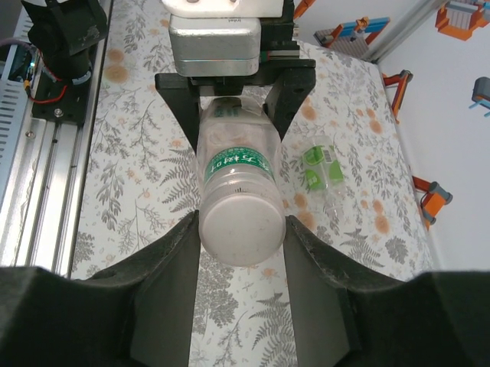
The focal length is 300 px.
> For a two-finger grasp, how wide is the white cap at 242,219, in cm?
Approximately 3.8 cm
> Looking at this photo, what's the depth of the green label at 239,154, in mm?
Approximately 165 mm
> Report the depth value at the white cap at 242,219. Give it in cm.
Approximately 13.1 cm
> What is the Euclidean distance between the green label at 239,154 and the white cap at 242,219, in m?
Approximately 0.046 m
